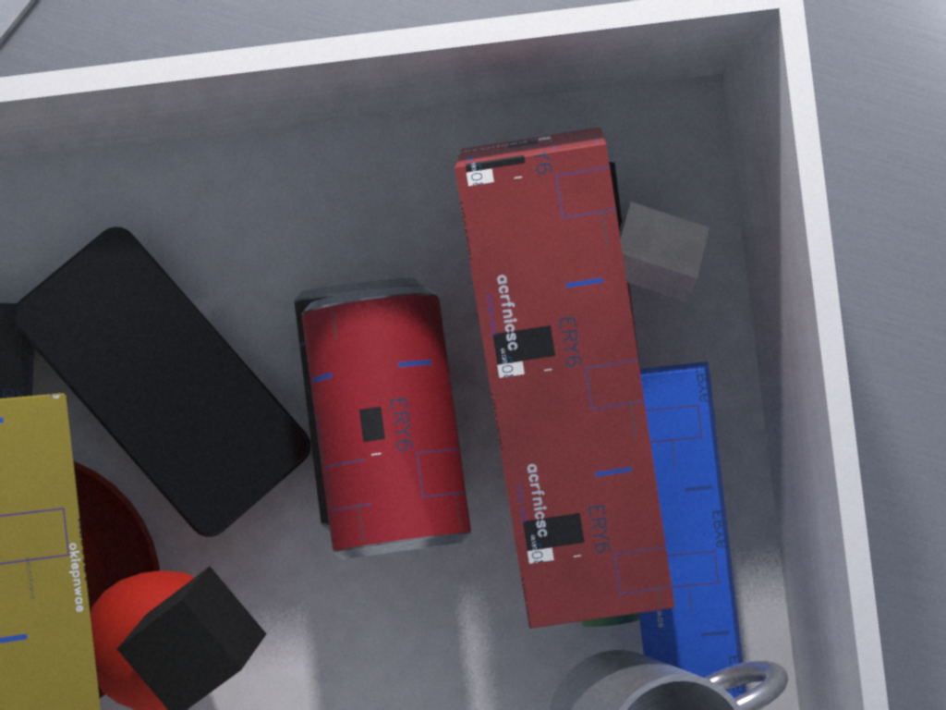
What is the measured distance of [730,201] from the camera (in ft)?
3.820

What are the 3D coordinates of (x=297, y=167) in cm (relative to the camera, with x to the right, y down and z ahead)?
(-9.2, -9.8, 116.4)

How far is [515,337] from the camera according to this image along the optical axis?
98.2 centimetres

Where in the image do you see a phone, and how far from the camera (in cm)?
(162, 381), 113.2 cm

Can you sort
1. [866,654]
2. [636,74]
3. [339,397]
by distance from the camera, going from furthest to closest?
[636,74]
[339,397]
[866,654]

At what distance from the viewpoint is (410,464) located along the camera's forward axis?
3.371 ft

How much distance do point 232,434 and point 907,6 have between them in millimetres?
416

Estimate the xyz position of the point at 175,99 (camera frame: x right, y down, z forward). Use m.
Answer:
(-0.134, -0.115, 1.007)

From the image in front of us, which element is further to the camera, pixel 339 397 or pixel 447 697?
pixel 447 697

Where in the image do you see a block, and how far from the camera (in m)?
[192,642], 1.017 m

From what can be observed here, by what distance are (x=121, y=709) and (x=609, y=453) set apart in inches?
13.00

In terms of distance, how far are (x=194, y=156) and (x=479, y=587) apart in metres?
0.269

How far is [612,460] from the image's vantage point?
992 mm

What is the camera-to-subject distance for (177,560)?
116.4 cm

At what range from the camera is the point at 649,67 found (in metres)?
1.102

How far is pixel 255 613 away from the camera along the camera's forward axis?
3.818 ft

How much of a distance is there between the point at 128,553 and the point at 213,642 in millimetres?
152

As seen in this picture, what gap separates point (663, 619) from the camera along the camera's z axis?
42.44 inches

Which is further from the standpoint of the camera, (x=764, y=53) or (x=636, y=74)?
(x=636, y=74)
